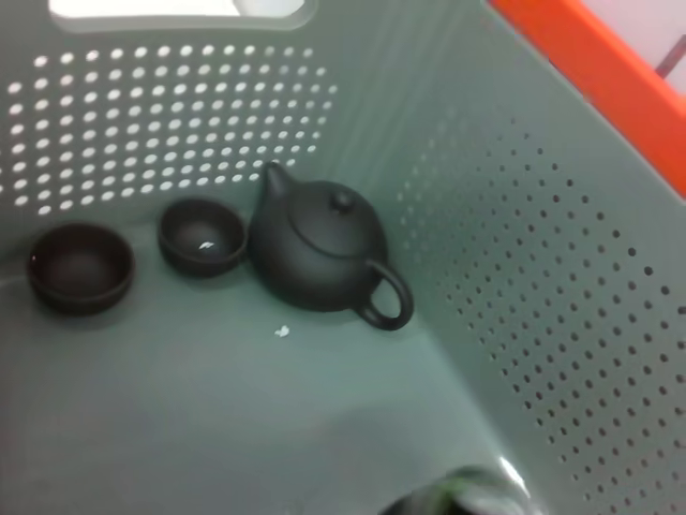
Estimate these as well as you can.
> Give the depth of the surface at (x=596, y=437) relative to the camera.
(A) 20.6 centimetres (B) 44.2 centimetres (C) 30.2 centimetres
C
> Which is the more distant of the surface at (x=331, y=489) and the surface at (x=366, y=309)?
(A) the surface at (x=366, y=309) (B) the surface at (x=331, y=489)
A
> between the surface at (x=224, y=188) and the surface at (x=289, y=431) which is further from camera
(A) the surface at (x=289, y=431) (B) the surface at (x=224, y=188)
B
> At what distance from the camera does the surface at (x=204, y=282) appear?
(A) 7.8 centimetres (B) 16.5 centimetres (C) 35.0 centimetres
C
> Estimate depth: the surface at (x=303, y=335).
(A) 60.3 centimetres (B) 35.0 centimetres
B
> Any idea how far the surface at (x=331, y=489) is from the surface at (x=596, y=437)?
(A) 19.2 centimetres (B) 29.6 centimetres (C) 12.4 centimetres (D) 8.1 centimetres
C
